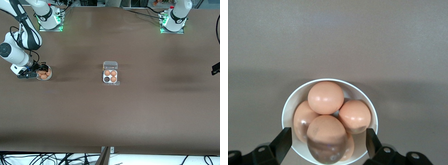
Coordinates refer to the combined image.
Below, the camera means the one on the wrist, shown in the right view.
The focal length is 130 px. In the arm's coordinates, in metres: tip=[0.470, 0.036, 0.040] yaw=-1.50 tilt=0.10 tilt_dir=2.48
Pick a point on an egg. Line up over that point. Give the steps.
Egg: pixel (327, 138)
Spot straight below the gripper: (330, 131)
Offset right in the image ~ 0.001 m
Offset up in the image ~ 0.009 m (measured in the arm's xy plane; from this camera angle, the point appears below the landing spot)
Image right, in the arm's axes = (cos(yaw), sin(yaw)) = (cos(-1.50), sin(-1.50)) = (0.071, -0.997)
Image up, in the arm's axes = (-sin(yaw), cos(yaw)) = (0.997, 0.071)
Move = offset right * image right + offset up * image up = 0.001 * (0.071, -0.997) + 0.009 * (0.997, 0.071) = (0.009, 0.000) m
Goal = tip + move = (0.470, 0.036) + (0.009, 0.000) = (0.479, 0.036) m
Distance to move = sqrt(0.009**2 + 0.000**2) = 0.009 m
Lined up before moving (within 0.02 m)? 0.009 < 0.02, so yes
